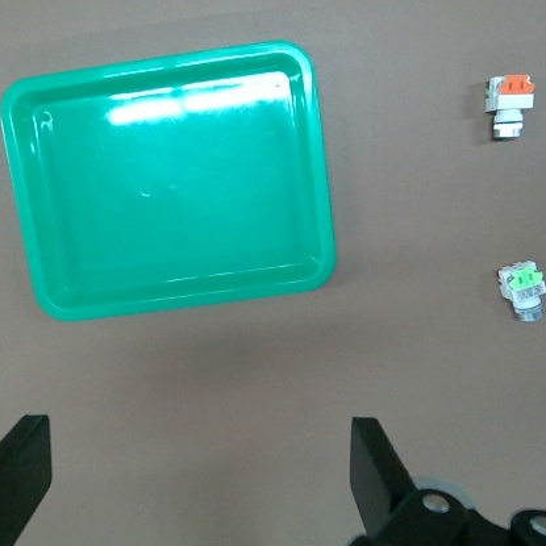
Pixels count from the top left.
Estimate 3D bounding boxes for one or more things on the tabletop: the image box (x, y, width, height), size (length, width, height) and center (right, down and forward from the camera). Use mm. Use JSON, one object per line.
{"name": "white orange connector", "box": [485, 75, 50, 64], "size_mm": [61, 41, 27], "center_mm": [247, -175, 547]}
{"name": "green plastic tray", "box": [0, 42, 335, 278], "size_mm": [330, 262, 28], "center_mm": [-111, -94, 543]}

